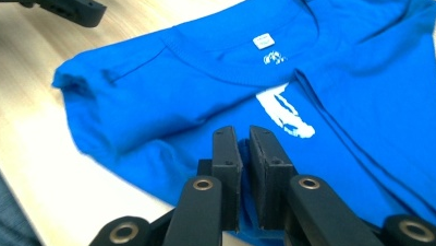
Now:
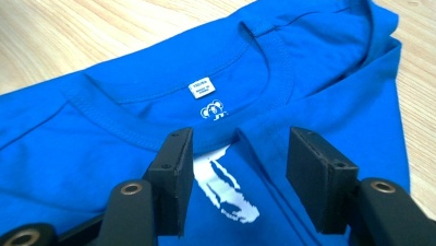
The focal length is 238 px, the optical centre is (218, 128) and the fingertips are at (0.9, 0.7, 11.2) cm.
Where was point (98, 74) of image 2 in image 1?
[184, 31]
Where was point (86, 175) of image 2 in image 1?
[185, 95]
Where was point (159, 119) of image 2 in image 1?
[233, 63]
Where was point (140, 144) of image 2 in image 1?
[221, 78]
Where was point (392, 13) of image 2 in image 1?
out of view
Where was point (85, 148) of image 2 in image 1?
[182, 78]
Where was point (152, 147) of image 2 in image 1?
[230, 80]
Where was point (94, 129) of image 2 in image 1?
[186, 67]
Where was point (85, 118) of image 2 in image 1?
[179, 59]
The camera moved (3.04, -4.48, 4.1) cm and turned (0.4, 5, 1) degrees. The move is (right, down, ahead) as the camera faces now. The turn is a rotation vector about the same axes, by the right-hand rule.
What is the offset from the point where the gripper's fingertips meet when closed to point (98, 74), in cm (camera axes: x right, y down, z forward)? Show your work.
In image 1: (184, 31)
Lens distortion: small
Without the rotation = (184, 31) rotated by (-0.4, -5, -1) degrees = (161, 32)
Disparity in x = 161 - 98 = 63 px
Pixels from centre = 161 - 218 = -57 px
Depth = (focal length * move right - pixels from centre * move ahead) / disparity = (238 * 3.04 - (-57) * 4.1) / 63 = (723.52 - (-233.7)) / 63 = 957.22 / 63 = 15.2 cm
Right of the camera = (x - centre x) * depth / focal length = (98 - 218) * 15.2 / 238 = -7.7 cm
Down from the camera = (y - centre y) * depth / focal length = (74 - 128) * 15.2 / 238 = -3.4 cm
Offset = (right, down, depth) - fingertips = (-7.7, -3.4, 15.2) - (0.9, 0.7, 11.2) = (-8.6, -4.1, 4.0) cm
If I closed now, would that point be between the fingertips? no
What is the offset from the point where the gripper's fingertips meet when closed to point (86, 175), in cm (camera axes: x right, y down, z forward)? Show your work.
In image 1: (185, 95)
Lens distortion: small
Without the rotation = (185, 95) rotated by (-0.4, -5, -1) degrees = (163, 97)
Disparity in y = 97 - 175 = -78 px
Pixels from centre = 97 - 128 = -31 px
Depth = (focal length * move down - pixels from centre * move ahead) / disparity = (238 * (-4.48) - (-31) * 4.1) / (-78) = (-1066.24 - (-127.1)) / (-78) = -939.14 / (-78) = 12.0 cm
Right of the camera = (x - centre x) * depth / focal length = (86 - 218) * 12.0 / 238 = -6.7 cm
Down from the camera = (y - centre y) * depth / focal length = (175 - 128) * 12.0 / 238 = 2.4 cm
Offset = (right, down, depth) - fingertips = (-6.7, 2.4, 12.0) - (0.9, 0.7, 11.2) = (-7.6, 1.7, 0.8) cm
If I closed now, would that point be between the fingertips? no
